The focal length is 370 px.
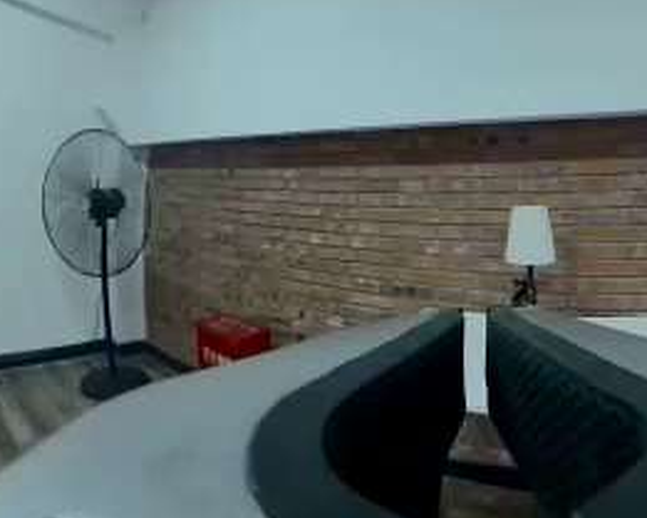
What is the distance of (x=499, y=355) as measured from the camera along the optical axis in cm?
10.2

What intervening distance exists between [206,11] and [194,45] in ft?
0.72

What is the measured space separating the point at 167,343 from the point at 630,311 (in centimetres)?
257.5

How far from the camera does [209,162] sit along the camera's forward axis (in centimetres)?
220.5

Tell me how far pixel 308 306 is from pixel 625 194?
1.39 metres

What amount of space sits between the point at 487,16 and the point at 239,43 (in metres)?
1.31

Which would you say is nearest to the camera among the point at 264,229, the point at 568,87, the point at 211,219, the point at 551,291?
the point at 568,87

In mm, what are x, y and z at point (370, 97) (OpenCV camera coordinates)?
(154, -599, 1339)

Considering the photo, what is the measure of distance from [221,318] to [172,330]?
2.481 feet

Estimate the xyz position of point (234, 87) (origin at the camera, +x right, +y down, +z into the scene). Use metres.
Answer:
(-0.490, -0.816, 1.831)

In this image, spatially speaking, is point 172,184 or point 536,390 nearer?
point 536,390

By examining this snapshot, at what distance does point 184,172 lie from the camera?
7.768ft

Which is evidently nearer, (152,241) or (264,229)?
(264,229)

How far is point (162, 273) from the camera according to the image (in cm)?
258.2

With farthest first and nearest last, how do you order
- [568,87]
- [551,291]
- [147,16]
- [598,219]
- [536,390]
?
1. [147,16]
2. [551,291]
3. [598,219]
4. [568,87]
5. [536,390]

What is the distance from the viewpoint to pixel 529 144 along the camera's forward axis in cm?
111.9

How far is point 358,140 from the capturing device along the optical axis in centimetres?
156.0

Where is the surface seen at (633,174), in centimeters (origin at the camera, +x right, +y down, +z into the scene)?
(97.4, -21.0, 91.4)

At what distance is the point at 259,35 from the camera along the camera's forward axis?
1.71m

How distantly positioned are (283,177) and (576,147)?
1.32 meters

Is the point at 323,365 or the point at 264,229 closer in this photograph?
the point at 323,365

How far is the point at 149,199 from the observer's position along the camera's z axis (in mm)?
2650

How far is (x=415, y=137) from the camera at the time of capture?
1393mm
